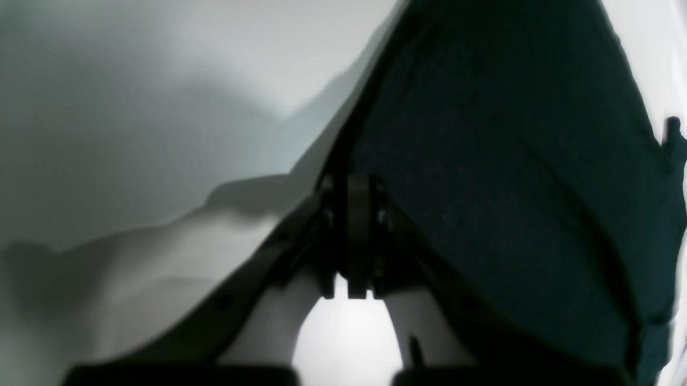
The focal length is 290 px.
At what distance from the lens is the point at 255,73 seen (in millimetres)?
127

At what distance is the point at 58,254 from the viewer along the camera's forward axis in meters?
0.098

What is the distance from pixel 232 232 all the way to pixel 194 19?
0.287 feet

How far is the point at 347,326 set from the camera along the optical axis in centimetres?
14.9

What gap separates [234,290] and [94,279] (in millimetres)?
76

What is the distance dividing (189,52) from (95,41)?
30 mm

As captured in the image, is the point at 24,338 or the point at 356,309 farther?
the point at 356,309

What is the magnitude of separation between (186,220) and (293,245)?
6.2 centimetres

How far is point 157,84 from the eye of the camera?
0.358 feet

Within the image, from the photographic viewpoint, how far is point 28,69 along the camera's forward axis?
0.303ft

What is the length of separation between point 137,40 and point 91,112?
3.1cm

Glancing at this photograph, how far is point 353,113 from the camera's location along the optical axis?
15.4 centimetres

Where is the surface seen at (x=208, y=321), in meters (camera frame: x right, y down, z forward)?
(-0.028, 0.025, 0.057)

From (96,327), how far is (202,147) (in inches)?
2.96

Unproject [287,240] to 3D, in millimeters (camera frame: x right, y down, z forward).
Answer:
(-17, 12, 81)

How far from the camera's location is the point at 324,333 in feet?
0.470

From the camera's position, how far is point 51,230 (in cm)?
9.6

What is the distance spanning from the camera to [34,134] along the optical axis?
0.093m

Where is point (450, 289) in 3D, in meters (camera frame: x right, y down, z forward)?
(0.022, 0.021, 0.065)

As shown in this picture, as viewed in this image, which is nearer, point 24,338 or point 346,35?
point 24,338
